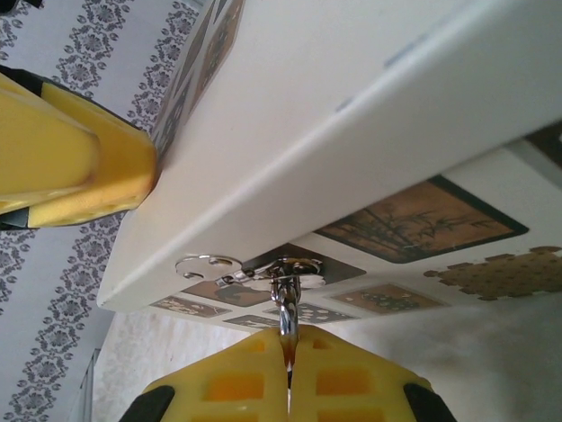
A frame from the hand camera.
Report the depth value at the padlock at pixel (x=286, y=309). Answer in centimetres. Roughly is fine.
9 centimetres
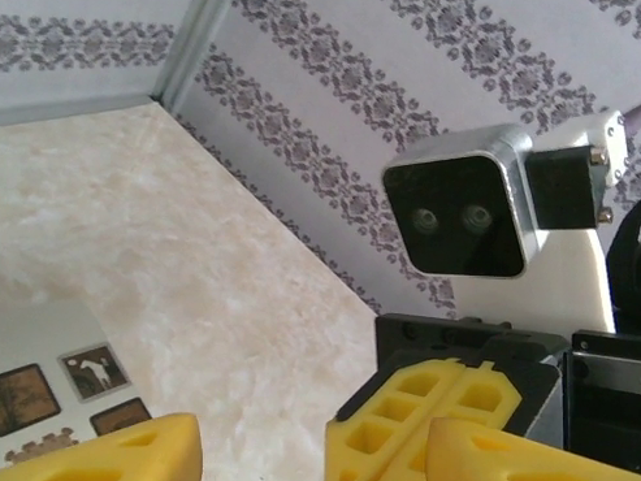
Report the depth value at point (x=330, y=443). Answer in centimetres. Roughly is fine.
14 centimetres
